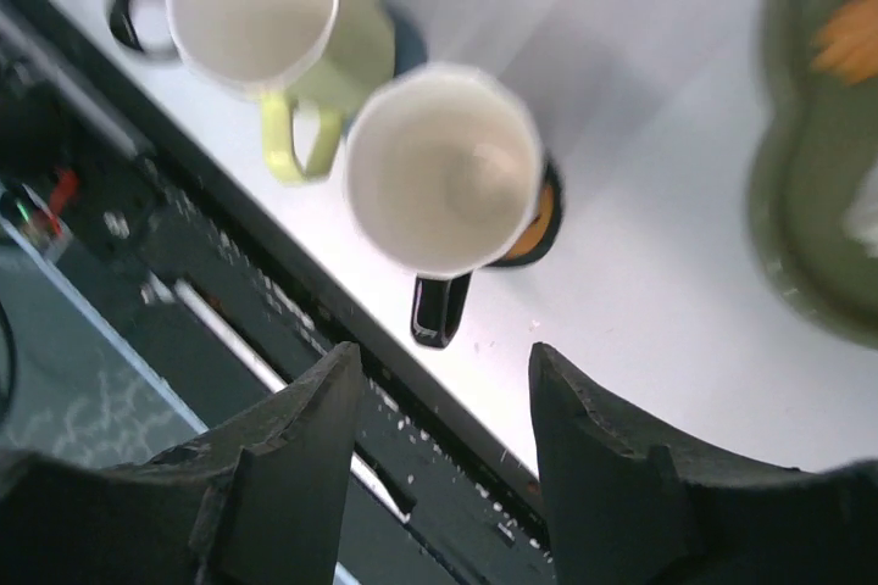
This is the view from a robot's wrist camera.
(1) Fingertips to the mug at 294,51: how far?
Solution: 0.166 m
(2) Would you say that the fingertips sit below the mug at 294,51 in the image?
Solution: yes
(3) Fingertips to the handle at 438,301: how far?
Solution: 0.087 m
